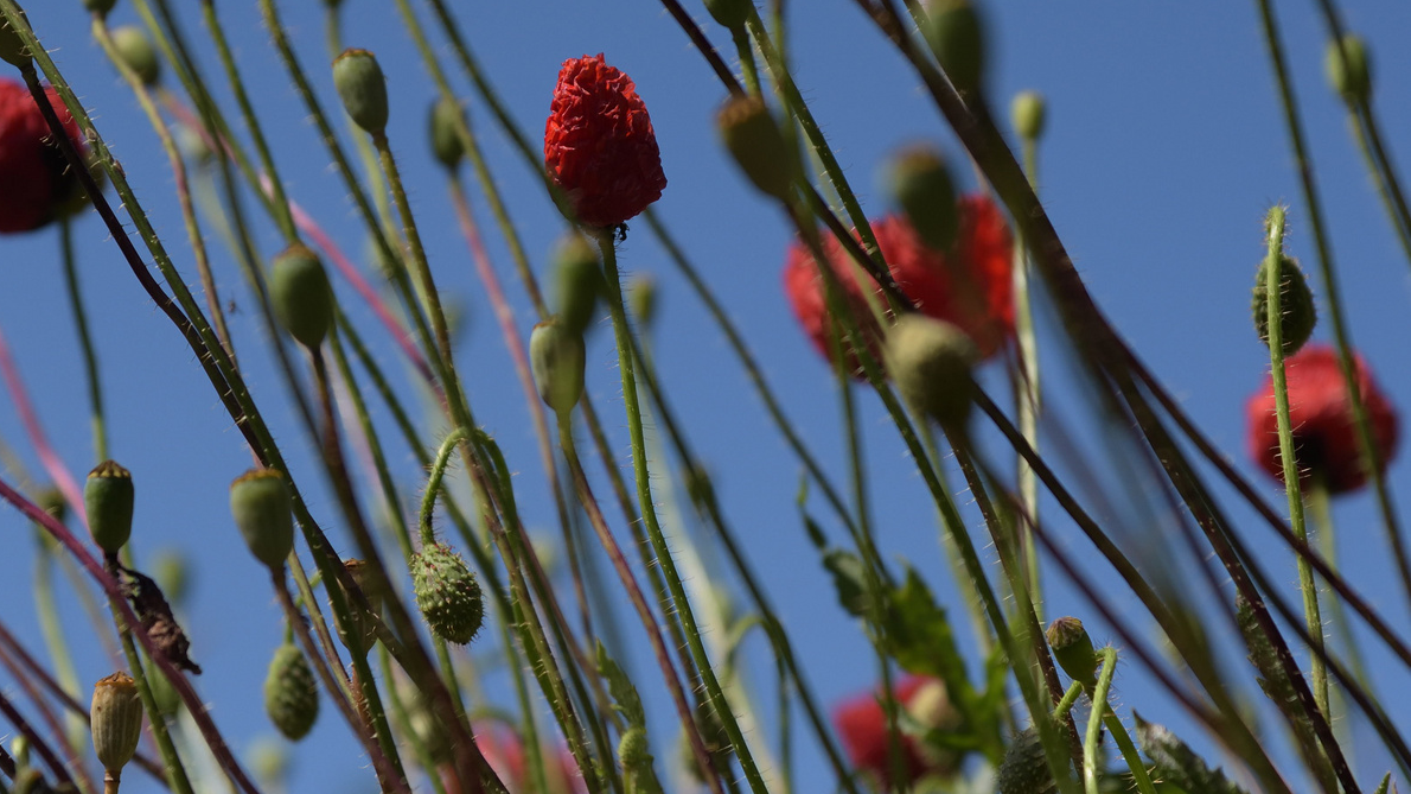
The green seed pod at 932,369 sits 0.279 m from the camera.
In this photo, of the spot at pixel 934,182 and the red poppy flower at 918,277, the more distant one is the red poppy flower at 918,277.
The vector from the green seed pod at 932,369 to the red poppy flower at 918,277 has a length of 0.190 m.
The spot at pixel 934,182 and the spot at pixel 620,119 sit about 0.123 m from each other.
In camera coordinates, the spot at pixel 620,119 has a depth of 0.403 m.
